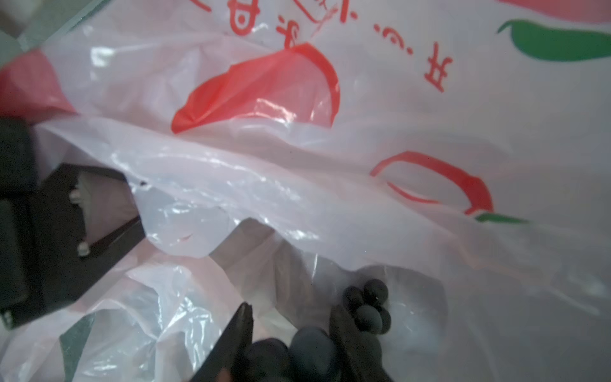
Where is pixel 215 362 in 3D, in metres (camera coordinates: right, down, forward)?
(-0.022, 0.046, 0.062)

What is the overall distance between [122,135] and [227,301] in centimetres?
8.9

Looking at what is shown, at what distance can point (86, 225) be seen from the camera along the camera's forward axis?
4.44 inches

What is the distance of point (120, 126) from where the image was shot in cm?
7.7

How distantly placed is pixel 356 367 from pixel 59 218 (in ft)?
0.463

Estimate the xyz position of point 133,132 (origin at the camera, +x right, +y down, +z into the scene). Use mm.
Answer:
(-57, -20, 77)

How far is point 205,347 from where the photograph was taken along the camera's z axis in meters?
0.115

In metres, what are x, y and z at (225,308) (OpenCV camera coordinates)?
(-0.036, 0.059, 0.116)

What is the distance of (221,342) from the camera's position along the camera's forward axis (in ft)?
0.228

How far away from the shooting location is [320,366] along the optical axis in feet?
0.223

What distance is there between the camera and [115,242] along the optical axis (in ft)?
0.382

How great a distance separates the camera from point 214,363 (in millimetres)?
62

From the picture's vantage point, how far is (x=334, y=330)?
79 millimetres

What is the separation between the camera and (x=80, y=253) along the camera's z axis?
0.363ft
